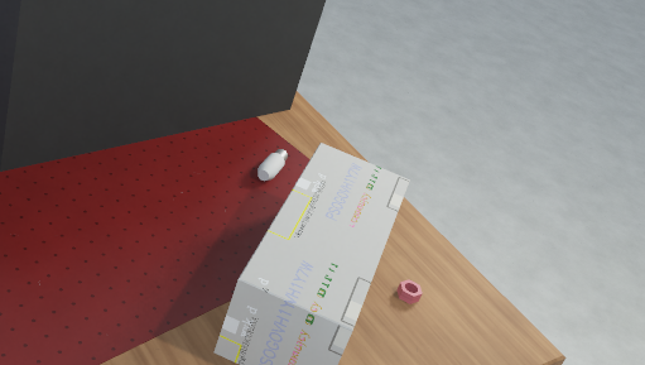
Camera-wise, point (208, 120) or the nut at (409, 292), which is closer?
The nut at (409, 292)
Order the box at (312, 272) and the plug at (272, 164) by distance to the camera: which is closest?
The box
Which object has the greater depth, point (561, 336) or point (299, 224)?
Point (561, 336)
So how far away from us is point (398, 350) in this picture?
About 630 mm
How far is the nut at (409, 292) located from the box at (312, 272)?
About 133 mm
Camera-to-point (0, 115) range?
About 630 mm
